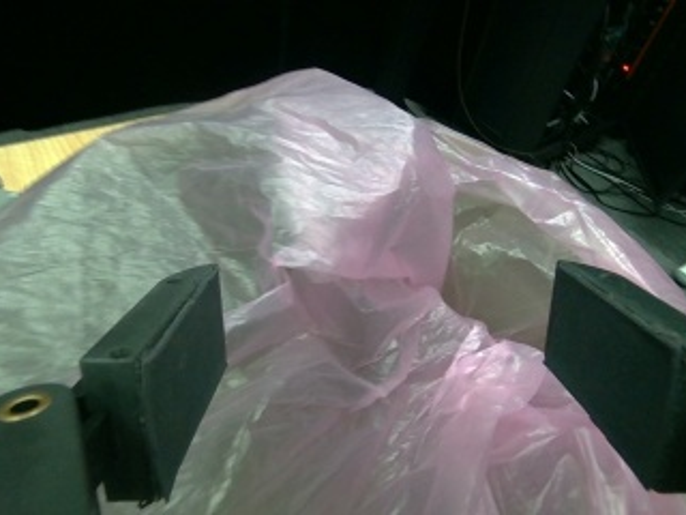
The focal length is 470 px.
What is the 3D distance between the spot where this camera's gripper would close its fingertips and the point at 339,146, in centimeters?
4.4

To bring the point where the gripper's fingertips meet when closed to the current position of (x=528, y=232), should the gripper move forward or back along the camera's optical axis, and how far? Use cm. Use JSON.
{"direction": "forward", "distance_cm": 4.3}

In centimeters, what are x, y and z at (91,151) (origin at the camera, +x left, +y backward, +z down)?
(7.4, -13.7, -3.1)

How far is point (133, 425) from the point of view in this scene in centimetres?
6.3

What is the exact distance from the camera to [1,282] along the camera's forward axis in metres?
0.118

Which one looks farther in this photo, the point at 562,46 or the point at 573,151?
the point at 573,151

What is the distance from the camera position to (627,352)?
0.241 feet

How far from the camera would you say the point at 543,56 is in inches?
52.61

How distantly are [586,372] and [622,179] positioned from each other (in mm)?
1966

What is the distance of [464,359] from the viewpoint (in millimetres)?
143

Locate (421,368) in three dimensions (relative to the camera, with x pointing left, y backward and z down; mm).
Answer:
(-23, -138, 33)

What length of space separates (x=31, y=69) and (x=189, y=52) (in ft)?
1.268

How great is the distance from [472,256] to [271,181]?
80 mm

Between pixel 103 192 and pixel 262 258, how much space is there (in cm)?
5.2

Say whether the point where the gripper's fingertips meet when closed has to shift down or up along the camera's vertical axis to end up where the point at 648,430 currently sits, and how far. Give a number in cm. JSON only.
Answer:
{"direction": "down", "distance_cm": 1.9}

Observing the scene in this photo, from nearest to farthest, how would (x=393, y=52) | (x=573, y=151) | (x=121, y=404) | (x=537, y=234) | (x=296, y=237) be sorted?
(x=121, y=404) < (x=296, y=237) < (x=537, y=234) < (x=393, y=52) < (x=573, y=151)

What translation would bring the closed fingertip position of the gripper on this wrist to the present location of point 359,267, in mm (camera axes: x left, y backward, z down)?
(6, -15, -4)

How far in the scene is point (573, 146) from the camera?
1761mm

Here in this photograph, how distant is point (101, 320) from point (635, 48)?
6.601 feet

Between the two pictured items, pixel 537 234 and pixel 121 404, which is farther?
pixel 537 234

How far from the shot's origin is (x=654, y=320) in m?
0.071

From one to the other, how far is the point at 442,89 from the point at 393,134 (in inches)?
60.21

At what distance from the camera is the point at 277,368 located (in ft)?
0.395

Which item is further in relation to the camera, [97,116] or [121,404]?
[97,116]

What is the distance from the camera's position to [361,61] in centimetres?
152.0

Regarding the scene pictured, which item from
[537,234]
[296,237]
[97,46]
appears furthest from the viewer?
[97,46]

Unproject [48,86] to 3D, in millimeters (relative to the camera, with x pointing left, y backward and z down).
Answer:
(757, -1198, -438)
